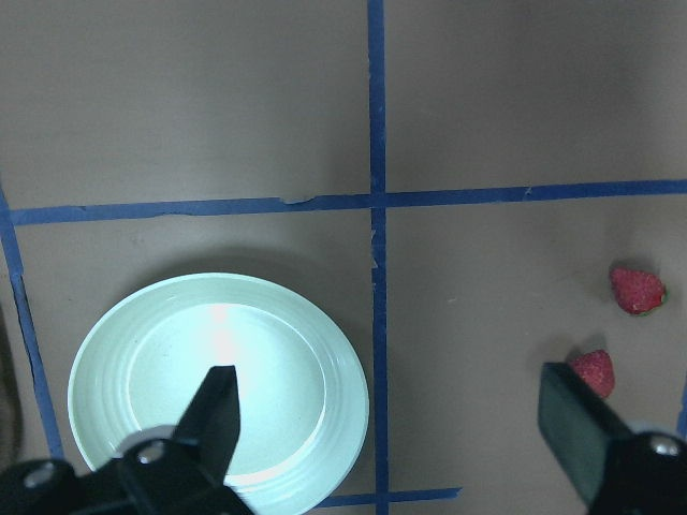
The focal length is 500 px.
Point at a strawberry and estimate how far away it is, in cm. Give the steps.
Location: (640, 290)
Edges: (638, 270), (638, 314)
Size in the image = 314 - 270 = 44 px
True size ~ 2.9 cm
Depth = focal length * true size / size in the image = 500 * 2.9 / 44 = 33.0 cm
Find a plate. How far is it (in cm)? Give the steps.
Location: (144, 359)
Edges: (81, 347), (366, 426)
Size in the image = sqrt((366 - 81)**2 + (426 - 347)**2) = 296 px
True size ~ 19.3 cm
Depth = focal length * true size / size in the image = 500 * 19.3 / 296 = 32.6 cm
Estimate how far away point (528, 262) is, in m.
0.346
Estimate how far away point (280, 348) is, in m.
0.344
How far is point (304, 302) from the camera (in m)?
0.320
